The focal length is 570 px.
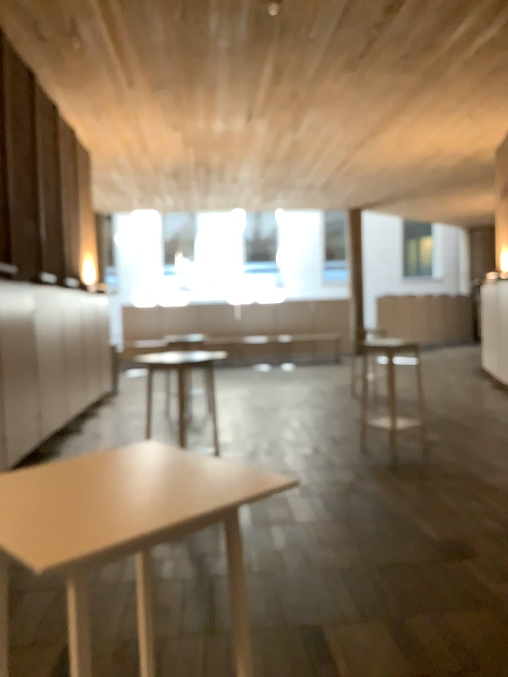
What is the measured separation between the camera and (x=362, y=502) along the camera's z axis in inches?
174

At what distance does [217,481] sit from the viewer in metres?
1.27

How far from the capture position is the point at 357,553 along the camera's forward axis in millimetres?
3580

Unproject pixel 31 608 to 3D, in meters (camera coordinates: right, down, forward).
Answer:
(-1.17, 1.47, 3.04)

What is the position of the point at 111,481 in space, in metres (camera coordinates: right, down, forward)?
(-0.32, 0.34, 1.28)

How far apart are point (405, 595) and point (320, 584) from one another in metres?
0.46

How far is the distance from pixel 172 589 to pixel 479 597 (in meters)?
1.64

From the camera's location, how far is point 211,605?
2996 mm

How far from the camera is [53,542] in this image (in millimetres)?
977

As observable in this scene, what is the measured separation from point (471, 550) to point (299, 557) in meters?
1.08

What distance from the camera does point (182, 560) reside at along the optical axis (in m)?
3.50

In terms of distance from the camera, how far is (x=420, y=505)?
4363mm

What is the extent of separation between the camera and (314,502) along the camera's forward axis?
4438 mm

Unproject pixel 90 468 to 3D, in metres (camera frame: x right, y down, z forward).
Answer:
(-0.39, 0.33, 1.38)

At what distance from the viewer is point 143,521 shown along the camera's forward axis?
1059 millimetres
